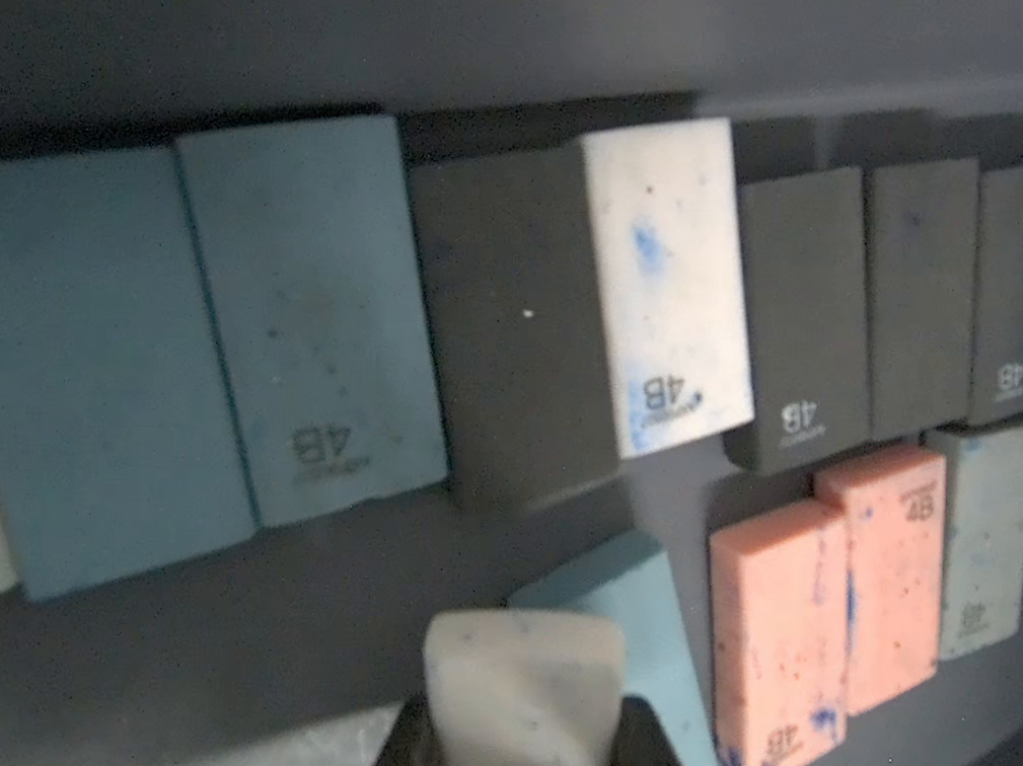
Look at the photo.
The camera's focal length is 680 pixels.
[request] Because of the blue eraser at x=296, y=193, which side of the frame is the safe lane, right or left?
[reply] right
[request] To get the blue eraser at x=296, y=193 sliding toward the white eraser at x=526, y=670, which side of it do I hit, left or right, camera view?
[reply] left
